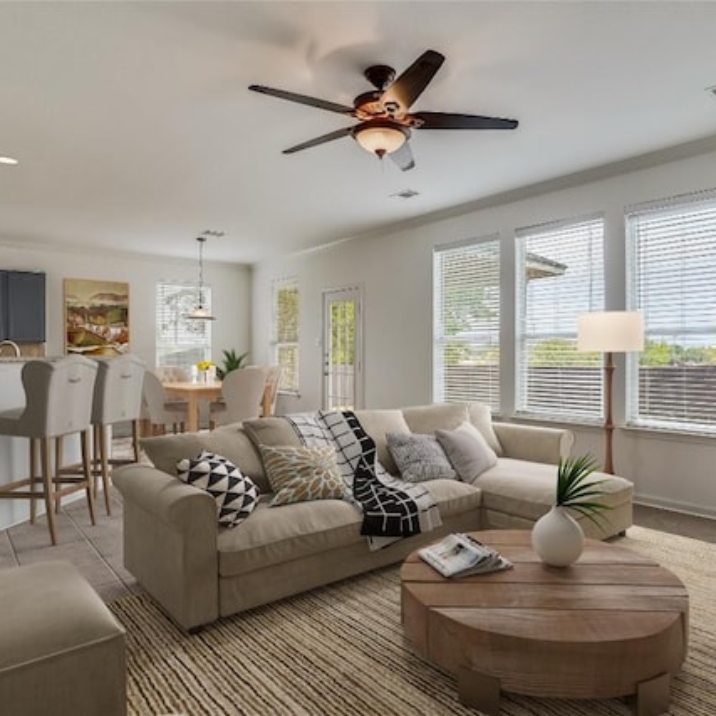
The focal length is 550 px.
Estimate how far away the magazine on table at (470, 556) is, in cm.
220.5
